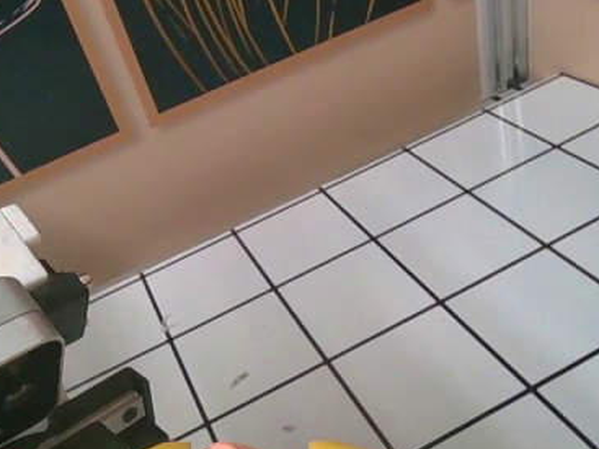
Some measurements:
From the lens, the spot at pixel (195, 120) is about 65.9 cm away.
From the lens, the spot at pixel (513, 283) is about 51.0 cm away.
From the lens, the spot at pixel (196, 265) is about 61.3 cm away.
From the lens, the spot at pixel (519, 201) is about 58.3 cm away.
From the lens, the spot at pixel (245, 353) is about 51.2 cm away.
